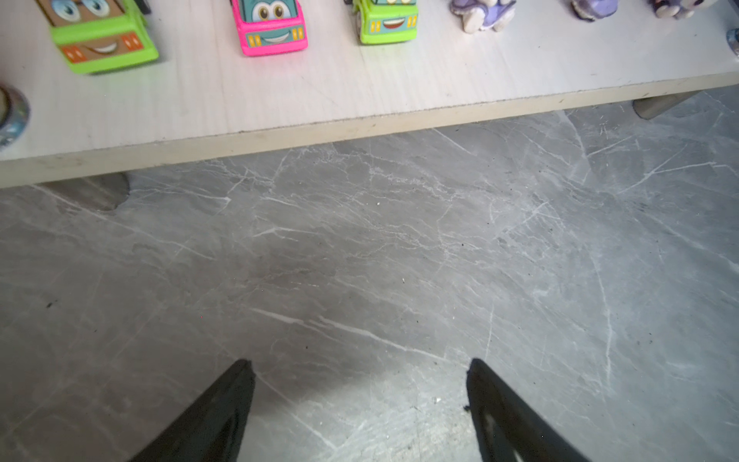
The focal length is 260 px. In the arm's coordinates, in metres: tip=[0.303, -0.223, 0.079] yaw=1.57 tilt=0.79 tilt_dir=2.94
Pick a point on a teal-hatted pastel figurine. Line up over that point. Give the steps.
Teal-hatted pastel figurine: pixel (483, 15)
Spot straight below the gripper: (340, 350)
Gap right in the picture ≈ 0.066 m
Gap up in the picture ≈ 0.165 m
Picture right, in the arm's axes = (cos(yaw), sin(yaw)) = (cos(1.57), sin(1.57)) = (0.001, 1.000)
Picture up, in the arm's axes = (-sin(yaw), cos(yaw)) = (-1.000, 0.001)
Move = gap right · picture right + gap up · picture up = 0.066 · (0.001, 1.000) + 0.165 · (-1.000, 0.001) = (-0.165, 0.066) m
Target = tip + move = (0.303, -0.223) + (-0.165, 0.066) = (0.138, -0.157) m
Distance to move = √((-0.165)² + 0.066²) = 0.178 m
Lined up to begin with (within 0.02 m)? 0.178 ≥ 0.02, so no
